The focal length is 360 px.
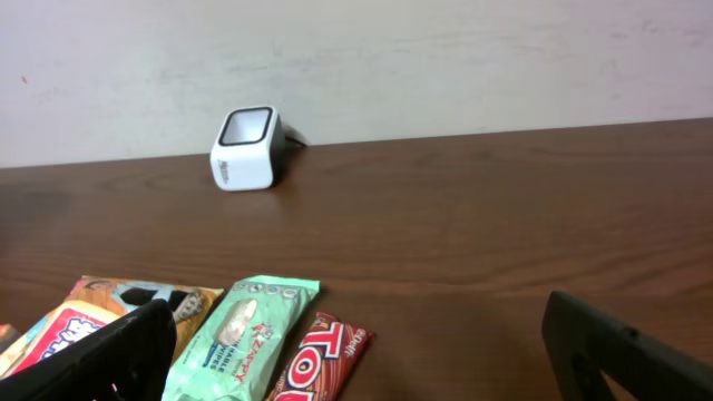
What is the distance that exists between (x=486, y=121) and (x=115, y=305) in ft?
1.718

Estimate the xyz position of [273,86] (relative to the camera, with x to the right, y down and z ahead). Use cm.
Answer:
(-12.6, -17.8, 57.0)

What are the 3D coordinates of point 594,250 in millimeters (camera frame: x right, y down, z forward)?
(215, 46, 320)

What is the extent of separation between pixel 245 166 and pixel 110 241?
0.623 ft

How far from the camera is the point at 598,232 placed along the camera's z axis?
0.340 meters

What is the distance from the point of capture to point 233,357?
244 mm

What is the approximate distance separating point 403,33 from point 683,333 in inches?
17.55

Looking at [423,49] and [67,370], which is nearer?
[67,370]

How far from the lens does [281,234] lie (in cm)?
41.1

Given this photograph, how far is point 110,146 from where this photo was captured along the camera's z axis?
2.184 feet

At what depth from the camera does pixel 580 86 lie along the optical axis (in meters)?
0.520

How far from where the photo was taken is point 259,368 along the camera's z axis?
0.239 meters

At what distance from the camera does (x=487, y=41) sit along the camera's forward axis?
0.502 m

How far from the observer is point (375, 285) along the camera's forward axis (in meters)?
0.322

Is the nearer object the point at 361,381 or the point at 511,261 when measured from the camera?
the point at 361,381

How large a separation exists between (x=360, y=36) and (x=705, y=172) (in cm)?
45.0

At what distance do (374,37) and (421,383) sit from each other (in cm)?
44.9

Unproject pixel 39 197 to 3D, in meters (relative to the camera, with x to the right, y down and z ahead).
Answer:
(-0.523, -0.002, 0.596)

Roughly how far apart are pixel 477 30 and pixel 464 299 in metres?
0.382

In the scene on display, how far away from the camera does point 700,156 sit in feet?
1.415

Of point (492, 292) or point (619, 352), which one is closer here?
point (619, 352)

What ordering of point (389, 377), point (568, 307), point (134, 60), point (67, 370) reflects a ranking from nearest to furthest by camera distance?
point (67, 370)
point (568, 307)
point (389, 377)
point (134, 60)

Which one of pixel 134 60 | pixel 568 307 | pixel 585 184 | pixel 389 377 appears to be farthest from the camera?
pixel 134 60
